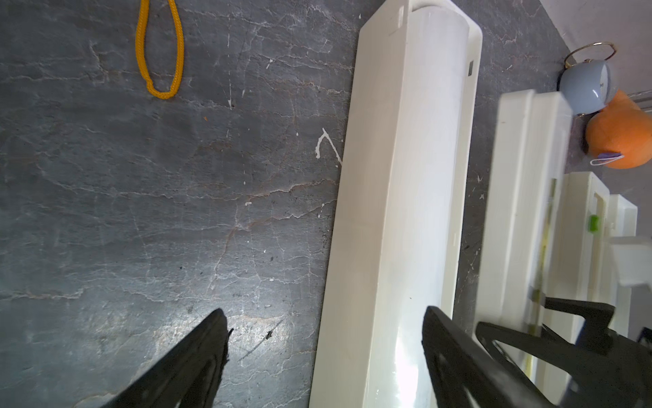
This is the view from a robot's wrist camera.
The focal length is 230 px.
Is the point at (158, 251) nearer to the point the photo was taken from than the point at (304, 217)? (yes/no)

yes

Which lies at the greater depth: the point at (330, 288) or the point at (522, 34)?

point at (522, 34)

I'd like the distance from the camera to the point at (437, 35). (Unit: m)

0.156

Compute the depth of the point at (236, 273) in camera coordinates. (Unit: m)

0.167

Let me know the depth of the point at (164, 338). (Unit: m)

0.147

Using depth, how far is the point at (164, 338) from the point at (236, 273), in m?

0.054

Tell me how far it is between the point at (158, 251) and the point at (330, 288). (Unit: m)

0.126

